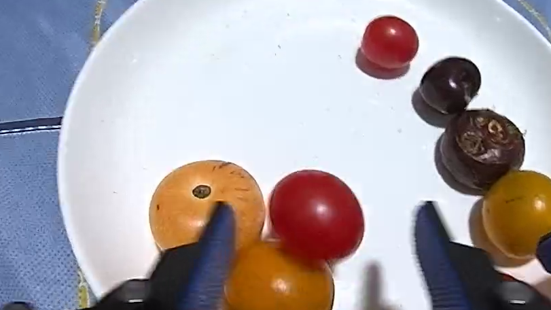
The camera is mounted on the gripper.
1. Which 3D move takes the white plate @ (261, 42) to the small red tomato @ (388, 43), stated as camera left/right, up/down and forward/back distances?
Right 6.8 centimetres / down 0.4 centimetres / back 2.1 centimetres
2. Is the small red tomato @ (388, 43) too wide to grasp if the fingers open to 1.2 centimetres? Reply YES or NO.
YES
